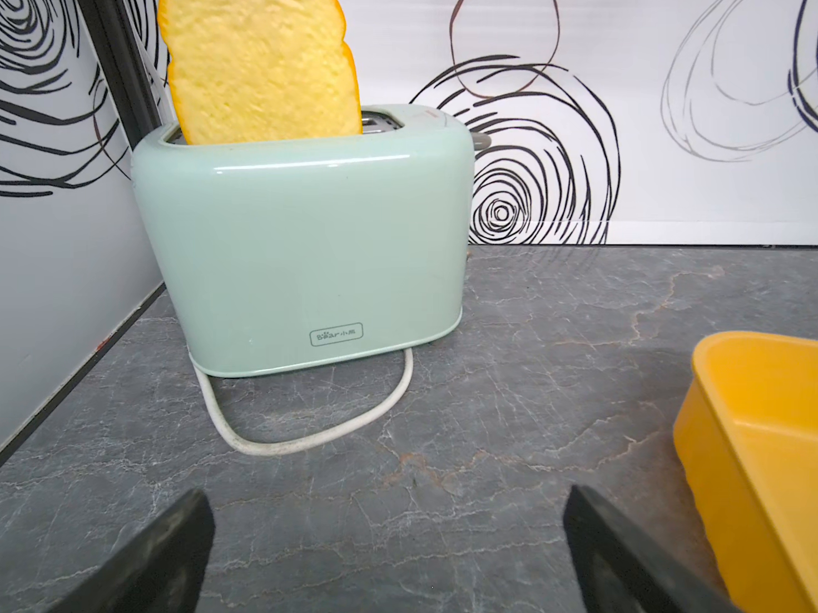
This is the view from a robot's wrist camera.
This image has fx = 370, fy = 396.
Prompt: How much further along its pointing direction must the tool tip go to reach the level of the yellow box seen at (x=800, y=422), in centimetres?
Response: 11.9cm.

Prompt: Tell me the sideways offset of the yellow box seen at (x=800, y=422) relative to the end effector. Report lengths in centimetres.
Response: Right: 27.0cm.

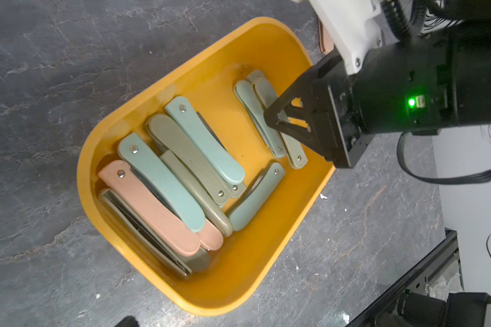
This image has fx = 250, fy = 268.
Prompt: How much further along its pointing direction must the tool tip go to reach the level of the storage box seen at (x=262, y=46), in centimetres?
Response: 23.9cm.

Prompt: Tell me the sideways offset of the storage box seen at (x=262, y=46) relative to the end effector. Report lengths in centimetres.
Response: Right: 0.5cm.

